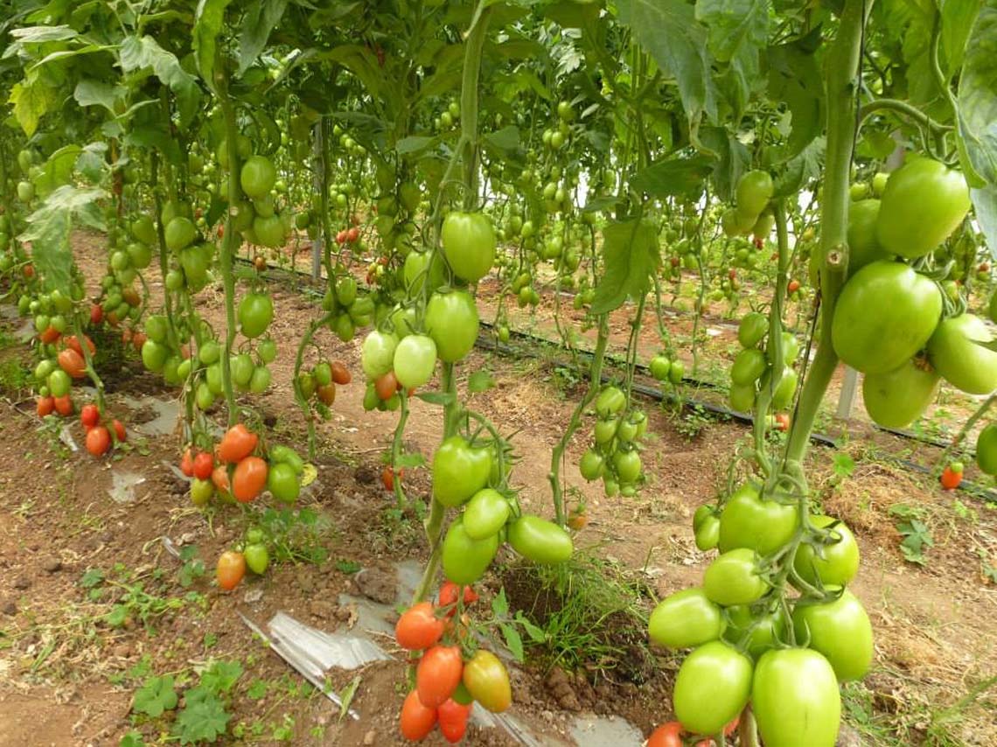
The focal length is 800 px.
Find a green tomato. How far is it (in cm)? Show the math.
Pixel: (884, 317)
Edge pixels: (845, 361), (921, 275)
Apparent size = sqrt((921 - 845)^2 + (361 - 275)^2) = 115 px
Actual size ≈ 7.0 cm
Depth = focal length * actual size / apparent size = 800 * 7.0 / 115 = 48.7 cm
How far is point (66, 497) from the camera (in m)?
1.542
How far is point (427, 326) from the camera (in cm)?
69.0
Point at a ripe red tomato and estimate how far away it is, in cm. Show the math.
Pixel: (438, 674)
Edge pixels: (426, 706), (449, 646)
Apparent size = sqrt((449 - 426)^2 + (706 - 646)^2) = 64 px
Actual size ≈ 6.4 cm
Depth = focal length * actual size / apparent size = 800 * 6.4 / 64 = 80.0 cm
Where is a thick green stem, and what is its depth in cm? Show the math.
Pixel: (227, 237)
Edge pixels: (221, 58), (230, 426)
Apparent size = sqrt((230 - 221)^2 + (426 - 58)^2) = 368 px
Actual size ≈ 47.7 cm
Depth = focal length * actual size / apparent size = 800 * 47.7 / 368 = 103.7 cm
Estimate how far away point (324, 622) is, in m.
1.188
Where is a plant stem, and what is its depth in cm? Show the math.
Pixel: (577, 418)
Edge pixels: (557, 521), (607, 317)
Apparent size = sqrt((607 - 557)^2 + (521 - 317)^2) = 210 px
Actual size ≈ 30.1 cm
Depth = focal length * actual size / apparent size = 800 * 30.1 / 210 = 114.7 cm
